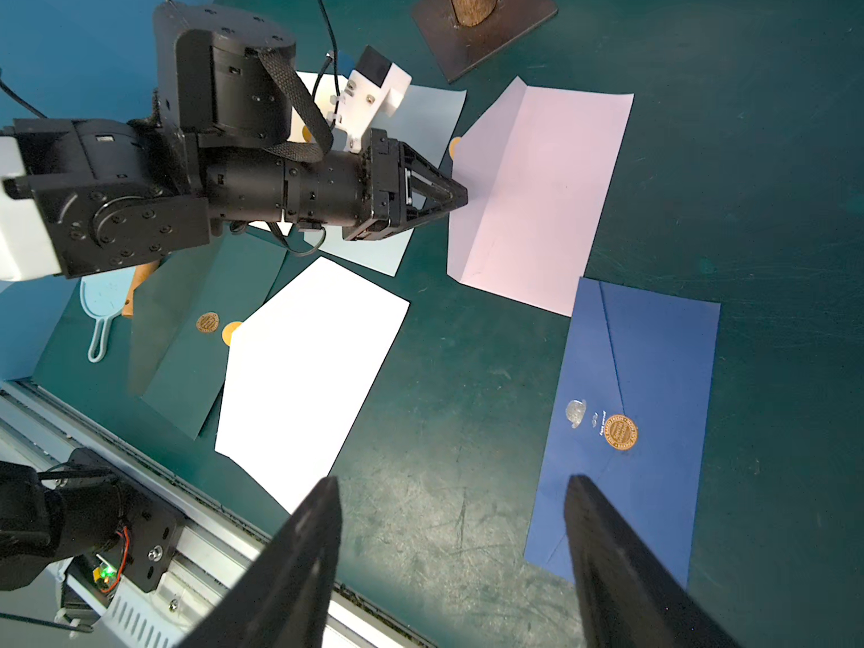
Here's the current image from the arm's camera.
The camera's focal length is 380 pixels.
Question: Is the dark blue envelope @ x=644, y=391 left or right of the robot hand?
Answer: Right.

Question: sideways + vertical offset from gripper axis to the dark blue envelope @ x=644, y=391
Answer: 16.1 cm right and 12.5 cm down.

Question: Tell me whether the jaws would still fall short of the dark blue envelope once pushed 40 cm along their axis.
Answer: Nope.

